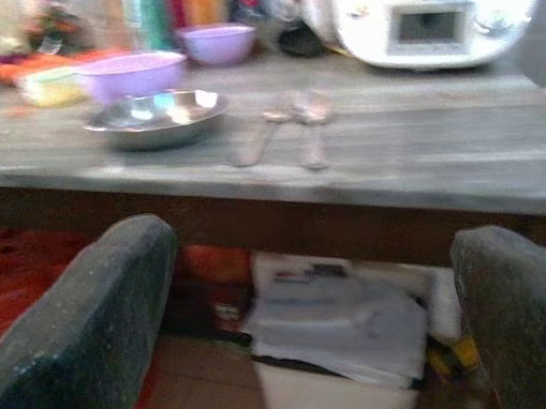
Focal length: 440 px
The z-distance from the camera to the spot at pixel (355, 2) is 0.68m.
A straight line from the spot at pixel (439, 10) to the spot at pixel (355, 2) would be 0.13m long.
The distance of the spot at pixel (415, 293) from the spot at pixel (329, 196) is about 0.65m.
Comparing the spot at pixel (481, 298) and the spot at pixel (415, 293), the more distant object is the spot at pixel (415, 293).
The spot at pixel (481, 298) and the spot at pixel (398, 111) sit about 0.45m from each other.
